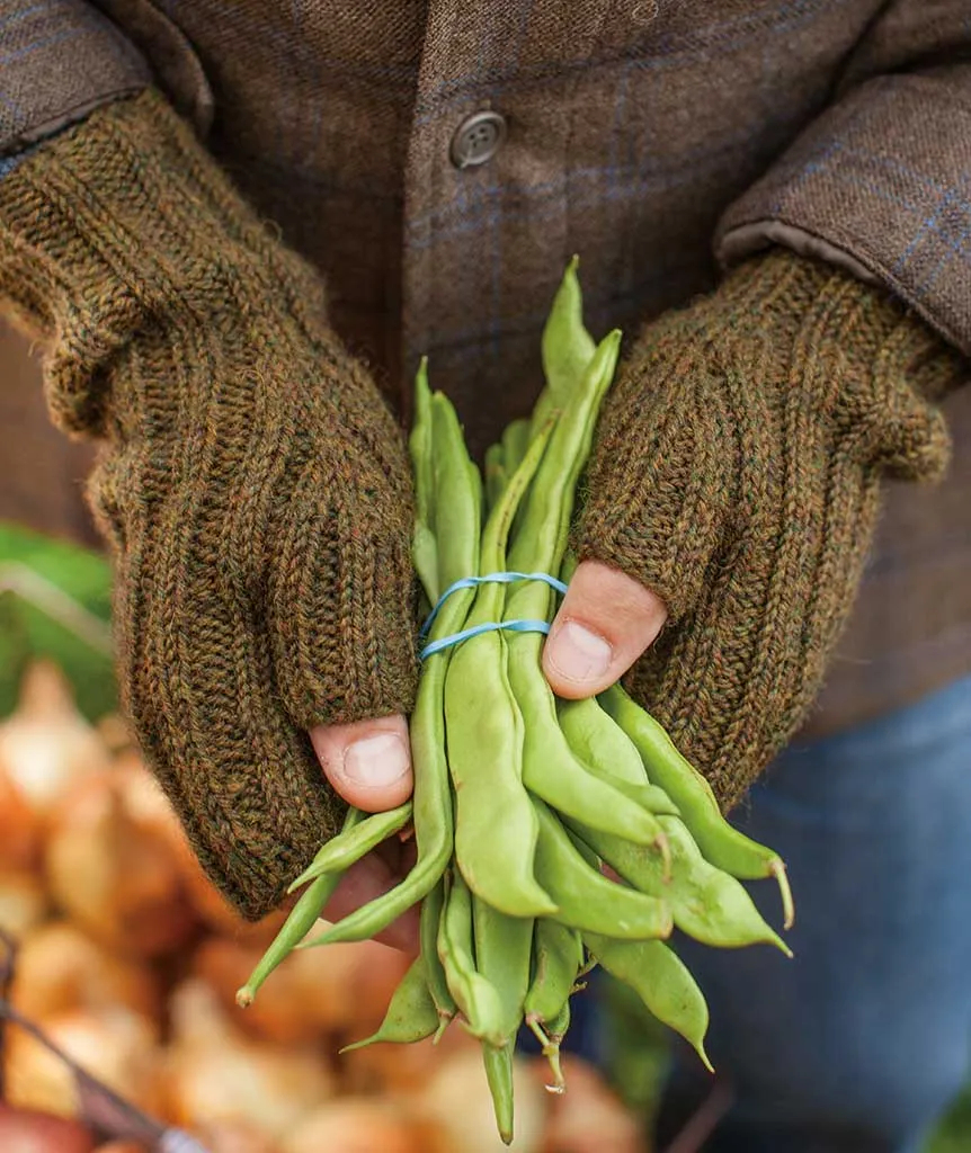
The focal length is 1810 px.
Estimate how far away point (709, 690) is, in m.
0.51
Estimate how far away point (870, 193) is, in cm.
53.7
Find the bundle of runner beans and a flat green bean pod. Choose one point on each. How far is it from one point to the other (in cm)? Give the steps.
Bundle of runner beans: pixel (529, 766), depth ≈ 48.5 cm
Flat green bean pod: pixel (493, 735), depth ≈ 48.8 cm
Gap in the image plane ≈ 1.2 cm
Depth gap = 48.8 - 48.5 = 0.3 cm
Straight-line distance = sqrt(gap in the image plane^2 + depth gap^2) = sqrt(1.2^2 + 0.3^2) = 1.2 cm
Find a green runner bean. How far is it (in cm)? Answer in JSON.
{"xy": [430, 684], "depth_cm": 50.6}
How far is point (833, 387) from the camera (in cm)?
51.9
